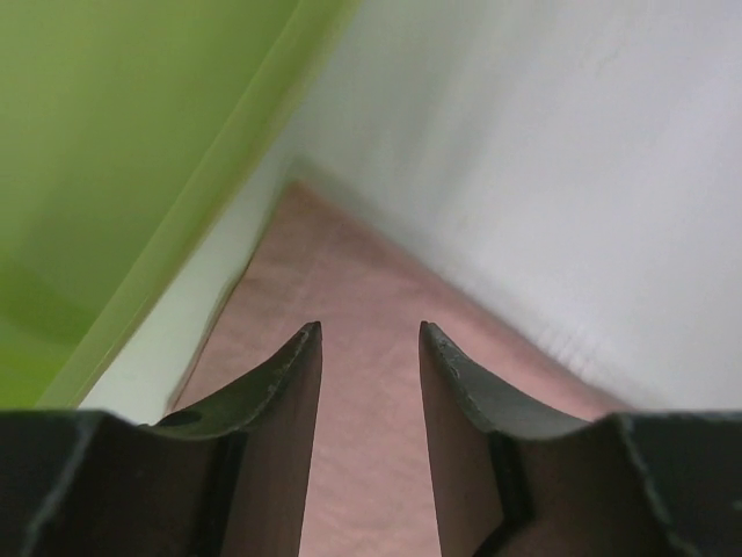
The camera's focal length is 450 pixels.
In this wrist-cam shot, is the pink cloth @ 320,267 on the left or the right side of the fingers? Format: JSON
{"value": "left"}
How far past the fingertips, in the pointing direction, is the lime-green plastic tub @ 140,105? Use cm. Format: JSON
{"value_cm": 10}
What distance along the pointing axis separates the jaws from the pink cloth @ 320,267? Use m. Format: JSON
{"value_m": 0.05}
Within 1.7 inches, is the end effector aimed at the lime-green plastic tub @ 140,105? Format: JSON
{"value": false}
